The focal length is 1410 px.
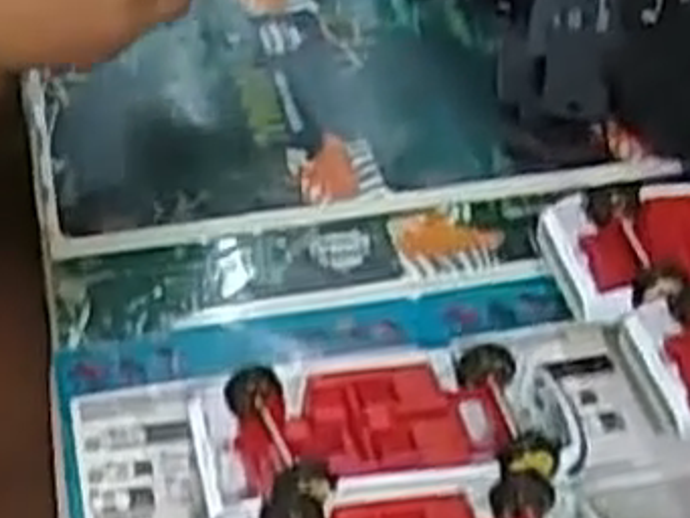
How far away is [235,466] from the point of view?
0.484m

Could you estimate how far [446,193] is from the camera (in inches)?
24.05

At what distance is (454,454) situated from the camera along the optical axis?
47.8 centimetres

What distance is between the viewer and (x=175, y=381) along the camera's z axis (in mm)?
529

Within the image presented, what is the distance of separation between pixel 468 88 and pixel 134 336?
8.32 inches

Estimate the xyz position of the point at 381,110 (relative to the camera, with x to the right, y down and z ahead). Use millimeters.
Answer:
(17, -68, 645)

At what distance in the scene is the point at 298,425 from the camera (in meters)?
0.494

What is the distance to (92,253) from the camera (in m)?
0.578

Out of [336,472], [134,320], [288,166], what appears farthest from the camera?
[288,166]

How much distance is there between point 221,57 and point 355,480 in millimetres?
284

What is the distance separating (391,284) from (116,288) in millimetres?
111

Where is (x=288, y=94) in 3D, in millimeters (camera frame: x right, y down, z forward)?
(-27, -77, 655)

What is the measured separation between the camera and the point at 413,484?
0.467 metres

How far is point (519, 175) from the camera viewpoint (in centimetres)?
62.2

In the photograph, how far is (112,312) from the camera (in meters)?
0.557

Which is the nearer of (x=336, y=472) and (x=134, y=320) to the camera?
(x=336, y=472)

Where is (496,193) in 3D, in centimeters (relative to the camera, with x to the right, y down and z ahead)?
(6.5, -2.9, 61.3)

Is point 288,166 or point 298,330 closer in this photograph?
point 298,330

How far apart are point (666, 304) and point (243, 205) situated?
182 millimetres

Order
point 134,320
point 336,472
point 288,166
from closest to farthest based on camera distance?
1. point 336,472
2. point 134,320
3. point 288,166

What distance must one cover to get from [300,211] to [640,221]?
0.457 feet

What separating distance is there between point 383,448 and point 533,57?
25.1 cm
